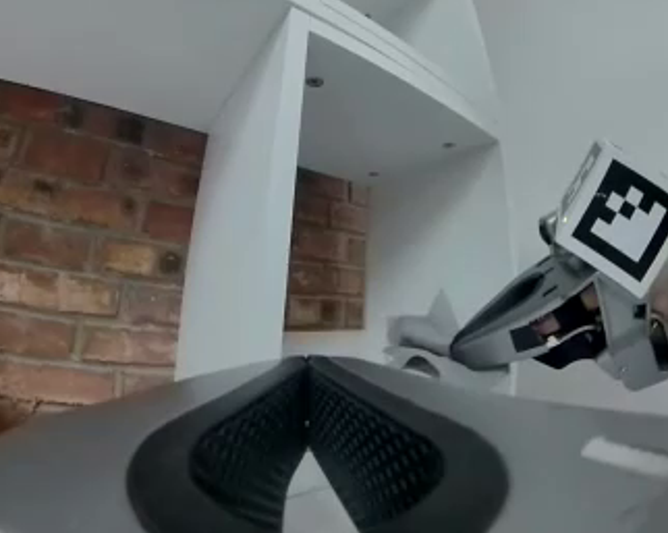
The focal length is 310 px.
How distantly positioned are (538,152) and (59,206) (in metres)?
0.89

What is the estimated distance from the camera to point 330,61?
0.20m

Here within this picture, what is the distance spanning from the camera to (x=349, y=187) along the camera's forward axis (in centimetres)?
59.8

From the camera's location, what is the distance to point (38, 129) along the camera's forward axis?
28.0 centimetres

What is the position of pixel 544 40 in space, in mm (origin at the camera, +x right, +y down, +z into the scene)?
(541, -533, 573)

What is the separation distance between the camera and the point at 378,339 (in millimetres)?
463

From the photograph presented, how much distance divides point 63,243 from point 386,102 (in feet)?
1.35

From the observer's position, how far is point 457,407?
0.233ft

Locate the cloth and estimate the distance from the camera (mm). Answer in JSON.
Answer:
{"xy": [424, 332], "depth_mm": 279}

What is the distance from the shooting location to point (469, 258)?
1.150 ft

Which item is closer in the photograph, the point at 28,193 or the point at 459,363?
the point at 459,363

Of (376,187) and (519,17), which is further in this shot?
(519,17)

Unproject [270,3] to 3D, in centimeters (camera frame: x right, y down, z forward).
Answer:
(-4.2, -17.8, 16.3)

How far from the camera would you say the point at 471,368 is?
0.24m

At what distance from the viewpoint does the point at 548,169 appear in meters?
0.60

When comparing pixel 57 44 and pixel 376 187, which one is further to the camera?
pixel 376 187

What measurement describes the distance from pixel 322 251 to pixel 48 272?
41.6cm

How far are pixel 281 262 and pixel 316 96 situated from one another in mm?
178
